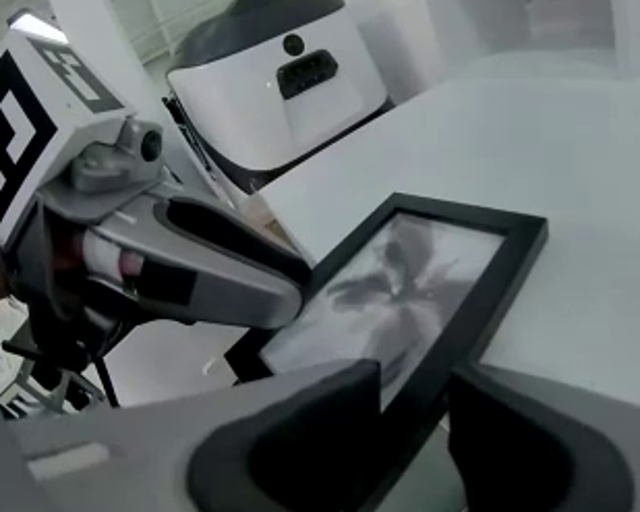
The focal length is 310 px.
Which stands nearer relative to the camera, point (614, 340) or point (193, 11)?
point (614, 340)

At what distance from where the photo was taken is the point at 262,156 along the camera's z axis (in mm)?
773

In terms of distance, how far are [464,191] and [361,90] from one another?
0.713 metres

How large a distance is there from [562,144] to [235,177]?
2.580 ft

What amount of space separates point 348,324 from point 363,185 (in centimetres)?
17.4

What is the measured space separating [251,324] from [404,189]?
16.6 cm

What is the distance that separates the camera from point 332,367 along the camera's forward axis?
110 mm

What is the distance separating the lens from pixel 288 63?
68.6 centimetres

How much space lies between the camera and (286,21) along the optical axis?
651mm

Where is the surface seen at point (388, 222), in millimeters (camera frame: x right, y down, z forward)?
(43, -21, 194)

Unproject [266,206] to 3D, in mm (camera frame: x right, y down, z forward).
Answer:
(-70, -62, 406)

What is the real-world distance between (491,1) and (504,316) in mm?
562

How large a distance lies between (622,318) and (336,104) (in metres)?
0.818

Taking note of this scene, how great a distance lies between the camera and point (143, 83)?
121.5 centimetres

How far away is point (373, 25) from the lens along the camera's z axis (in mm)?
886

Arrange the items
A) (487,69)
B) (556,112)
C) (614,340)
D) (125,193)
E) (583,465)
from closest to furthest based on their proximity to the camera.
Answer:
(583,465) → (614,340) → (125,193) → (556,112) → (487,69)

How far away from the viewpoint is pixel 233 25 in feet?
2.070

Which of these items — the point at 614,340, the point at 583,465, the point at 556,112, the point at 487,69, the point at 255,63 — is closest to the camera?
the point at 583,465

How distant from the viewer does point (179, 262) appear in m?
0.140

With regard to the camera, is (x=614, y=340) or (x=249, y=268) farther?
(x=249, y=268)

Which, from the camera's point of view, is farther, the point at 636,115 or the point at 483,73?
the point at 483,73

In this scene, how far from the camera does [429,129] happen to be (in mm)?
323

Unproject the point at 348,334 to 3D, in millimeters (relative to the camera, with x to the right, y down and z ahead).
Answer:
(13, 39, 154)
